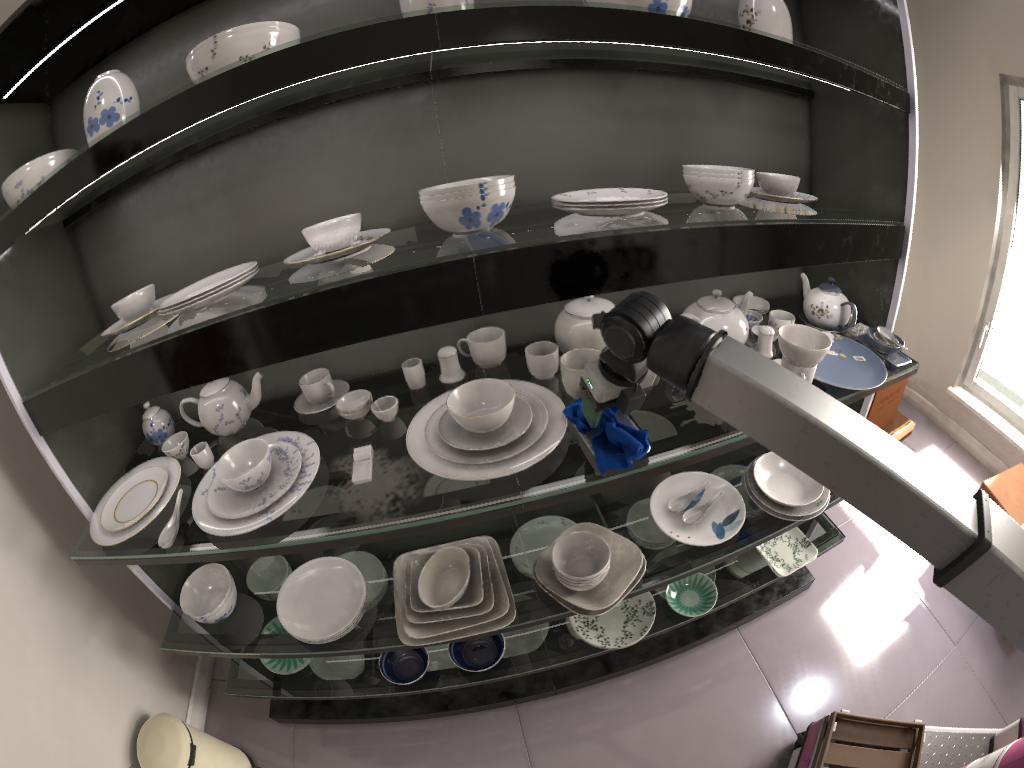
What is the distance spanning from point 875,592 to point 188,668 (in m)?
2.697

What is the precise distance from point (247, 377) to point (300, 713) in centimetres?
113.1

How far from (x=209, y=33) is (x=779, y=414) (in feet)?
3.972

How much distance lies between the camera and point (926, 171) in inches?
52.82

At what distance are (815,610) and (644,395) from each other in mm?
1373

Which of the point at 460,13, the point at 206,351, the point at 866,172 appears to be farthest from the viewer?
the point at 866,172

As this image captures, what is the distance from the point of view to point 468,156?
78.0 cm

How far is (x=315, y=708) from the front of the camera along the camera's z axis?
996mm

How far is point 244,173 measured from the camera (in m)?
0.684

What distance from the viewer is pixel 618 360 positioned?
515mm

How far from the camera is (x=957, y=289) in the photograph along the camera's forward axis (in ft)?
4.515

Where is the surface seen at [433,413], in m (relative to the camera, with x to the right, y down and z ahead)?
(-0.144, 0.054, 0.756)

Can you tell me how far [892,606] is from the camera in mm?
974

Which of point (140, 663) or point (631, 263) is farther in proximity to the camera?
point (140, 663)

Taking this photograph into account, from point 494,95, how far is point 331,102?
33.4cm

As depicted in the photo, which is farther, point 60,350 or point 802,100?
point 802,100

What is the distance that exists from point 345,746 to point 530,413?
1.302 metres

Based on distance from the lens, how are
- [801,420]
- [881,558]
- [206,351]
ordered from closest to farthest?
[801,420], [206,351], [881,558]

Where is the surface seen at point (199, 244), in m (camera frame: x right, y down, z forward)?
(-0.709, -0.317, 0.727)

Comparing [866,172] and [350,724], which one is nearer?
[866,172]

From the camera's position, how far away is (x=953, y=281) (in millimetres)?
1393

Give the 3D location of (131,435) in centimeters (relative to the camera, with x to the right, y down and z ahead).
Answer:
(-104.2, 14.1, 80.3)

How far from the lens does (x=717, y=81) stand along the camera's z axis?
0.760 meters
